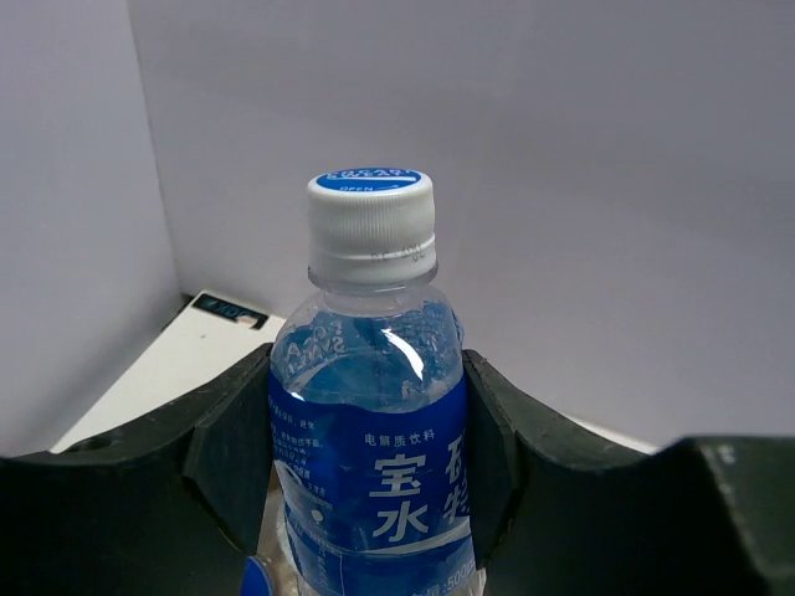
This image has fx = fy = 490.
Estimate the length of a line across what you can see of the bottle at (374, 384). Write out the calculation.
True size ~ 4.8 cm
Endpoints: (269, 393), (462, 377)
Size in pixels = sqrt((462 - 269)**2 + (393 - 377)**2) = 194 px
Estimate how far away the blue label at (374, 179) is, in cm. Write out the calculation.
True size ~ 2.4 cm
Endpoints: (317, 183), (420, 177)
Size in pixels = sqrt((420 - 317)**2 + (183 - 177)**2) = 103 px
Depth = focal length * true size / size in pixels = 490 * 2.4 / 103 = 11.4 cm
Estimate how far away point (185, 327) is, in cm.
66.8
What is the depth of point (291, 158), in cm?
53.9
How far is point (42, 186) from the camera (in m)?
0.457
